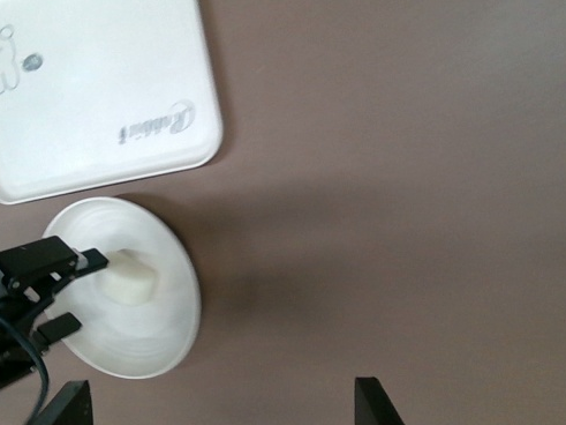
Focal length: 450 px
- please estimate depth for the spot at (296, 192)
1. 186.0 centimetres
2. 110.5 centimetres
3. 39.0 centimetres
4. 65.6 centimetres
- 3.
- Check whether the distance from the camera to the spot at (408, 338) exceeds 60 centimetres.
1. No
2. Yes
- 1.
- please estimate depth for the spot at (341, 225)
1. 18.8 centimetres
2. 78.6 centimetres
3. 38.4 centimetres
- 3.
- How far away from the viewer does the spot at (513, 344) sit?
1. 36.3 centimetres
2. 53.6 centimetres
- 1.
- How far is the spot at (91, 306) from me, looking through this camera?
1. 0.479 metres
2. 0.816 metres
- 1.
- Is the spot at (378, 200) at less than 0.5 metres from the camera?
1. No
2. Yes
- 2.
